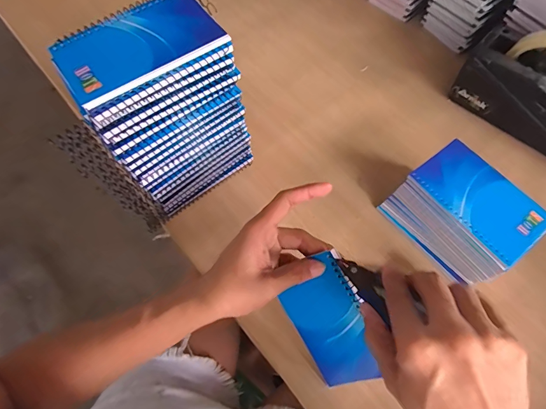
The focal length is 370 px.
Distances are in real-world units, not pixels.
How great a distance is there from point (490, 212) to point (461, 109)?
0.217 meters

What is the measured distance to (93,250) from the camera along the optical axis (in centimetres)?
157.2

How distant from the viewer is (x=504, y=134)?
0.525 metres

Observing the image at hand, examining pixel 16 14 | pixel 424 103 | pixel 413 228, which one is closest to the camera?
pixel 413 228

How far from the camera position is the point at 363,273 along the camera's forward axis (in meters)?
0.314

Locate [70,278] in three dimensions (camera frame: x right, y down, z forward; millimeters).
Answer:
(-823, 297, 1550)

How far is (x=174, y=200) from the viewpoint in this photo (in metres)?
0.454

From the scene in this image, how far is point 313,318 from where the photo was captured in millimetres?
370

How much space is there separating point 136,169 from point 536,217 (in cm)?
42.4

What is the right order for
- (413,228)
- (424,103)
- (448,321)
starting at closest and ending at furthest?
(448,321) → (413,228) → (424,103)

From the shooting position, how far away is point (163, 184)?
1.363 feet

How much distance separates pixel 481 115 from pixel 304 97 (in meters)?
0.262

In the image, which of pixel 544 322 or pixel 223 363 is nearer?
pixel 544 322

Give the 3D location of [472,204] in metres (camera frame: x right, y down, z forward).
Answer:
(0.219, -0.001, 0.399)

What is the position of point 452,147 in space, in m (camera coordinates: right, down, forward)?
(0.215, -0.069, 0.431)

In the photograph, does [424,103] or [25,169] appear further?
[25,169]

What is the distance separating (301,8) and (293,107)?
264 mm

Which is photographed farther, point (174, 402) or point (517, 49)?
point (174, 402)

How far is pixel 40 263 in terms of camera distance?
1570mm

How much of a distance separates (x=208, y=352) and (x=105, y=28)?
1.529 ft

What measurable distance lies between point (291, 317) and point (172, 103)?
23.9cm

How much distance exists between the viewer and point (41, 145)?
180.7 centimetres

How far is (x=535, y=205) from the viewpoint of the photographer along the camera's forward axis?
39.9cm
